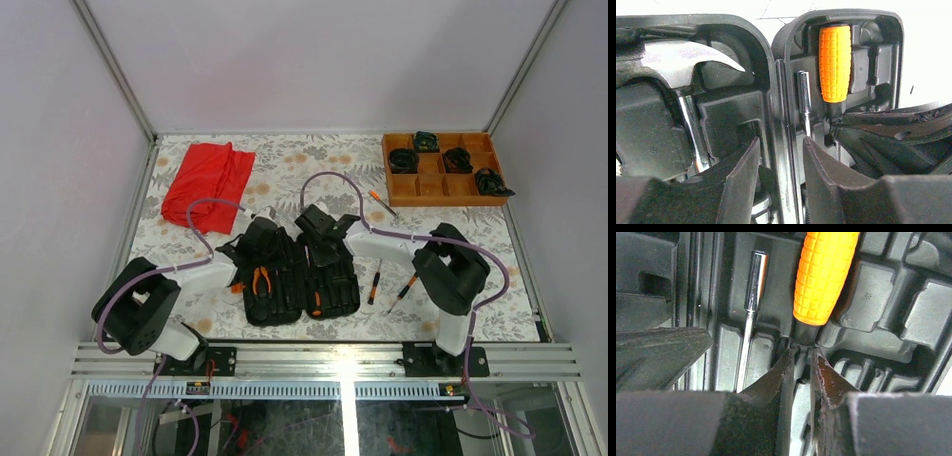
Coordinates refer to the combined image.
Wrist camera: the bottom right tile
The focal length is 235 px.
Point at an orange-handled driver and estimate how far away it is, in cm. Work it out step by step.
Position in the image: (825, 260)
Opposite edges: (797, 268), (844, 283)
Span in the image = √((844 - 797)² + (283 - 268)²) = 49 px
True span ≈ 2.3 cm
Depth = focal length × true span / span in the image = 235 × 2.3 / 49 = 11.0 cm
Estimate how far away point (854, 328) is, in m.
0.117
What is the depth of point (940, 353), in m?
0.120
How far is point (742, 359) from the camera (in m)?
0.126
